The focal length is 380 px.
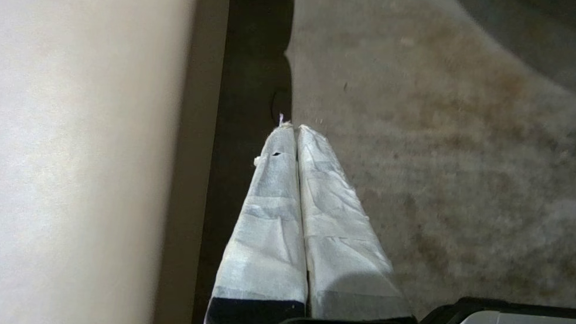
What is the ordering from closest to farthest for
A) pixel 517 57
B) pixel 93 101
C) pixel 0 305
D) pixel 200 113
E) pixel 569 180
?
pixel 0 305 → pixel 93 101 → pixel 200 113 → pixel 569 180 → pixel 517 57

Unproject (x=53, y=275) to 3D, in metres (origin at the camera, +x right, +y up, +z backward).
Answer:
(-0.150, -0.073, -0.232)

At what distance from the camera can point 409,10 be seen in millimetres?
842

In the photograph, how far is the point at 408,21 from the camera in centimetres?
83.4

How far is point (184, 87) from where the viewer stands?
11.75 inches

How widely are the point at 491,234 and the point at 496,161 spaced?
0.460 feet

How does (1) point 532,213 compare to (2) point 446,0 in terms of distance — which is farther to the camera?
(2) point 446,0

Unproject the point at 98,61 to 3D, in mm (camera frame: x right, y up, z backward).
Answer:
(-144, 76, -276)

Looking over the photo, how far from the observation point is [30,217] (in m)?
0.239

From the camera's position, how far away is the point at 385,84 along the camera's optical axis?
0.786 metres

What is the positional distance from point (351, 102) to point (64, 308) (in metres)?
0.639

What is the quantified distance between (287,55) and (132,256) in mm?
621

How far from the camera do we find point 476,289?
685mm

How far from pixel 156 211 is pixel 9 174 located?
102 mm

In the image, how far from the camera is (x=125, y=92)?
27.4cm

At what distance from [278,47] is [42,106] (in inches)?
23.25

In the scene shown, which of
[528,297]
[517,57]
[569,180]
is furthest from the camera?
[517,57]

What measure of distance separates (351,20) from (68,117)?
69.1 cm

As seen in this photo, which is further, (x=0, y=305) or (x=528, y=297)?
(x=528, y=297)

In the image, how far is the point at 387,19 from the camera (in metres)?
0.832

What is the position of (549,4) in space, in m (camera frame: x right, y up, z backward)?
(0.568, 0.345, -0.869)

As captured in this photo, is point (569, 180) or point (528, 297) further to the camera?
point (569, 180)

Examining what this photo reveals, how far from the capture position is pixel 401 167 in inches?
29.04
